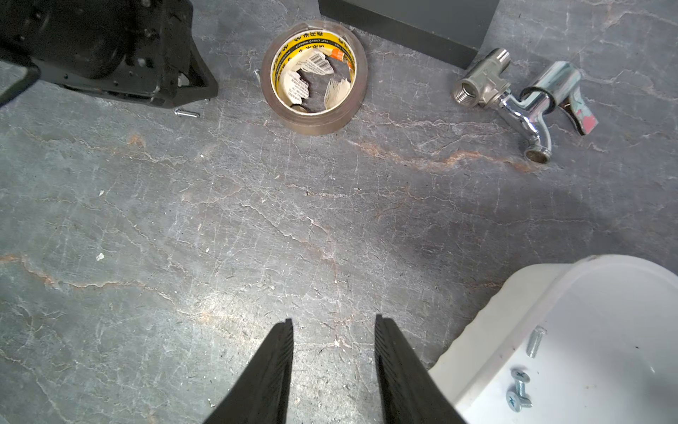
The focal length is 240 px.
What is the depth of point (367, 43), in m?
0.24
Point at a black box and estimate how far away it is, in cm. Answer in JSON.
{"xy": [441, 28], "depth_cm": 21.4}
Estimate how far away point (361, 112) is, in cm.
23.3
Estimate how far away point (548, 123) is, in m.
0.22
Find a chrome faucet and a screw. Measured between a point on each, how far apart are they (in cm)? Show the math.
Chrome faucet: at (481, 89), depth ≈ 20.3 cm
Screw: at (530, 354), depth ≈ 19.0 cm
Offset in the image plane ≈ 20.6 cm
Depth offset = 20.3 - 19.0 = 1.3 cm
Total distance = √(offset in the image plane² + depth offset²) = √(20.6² + 1.3²) = 20.6 cm
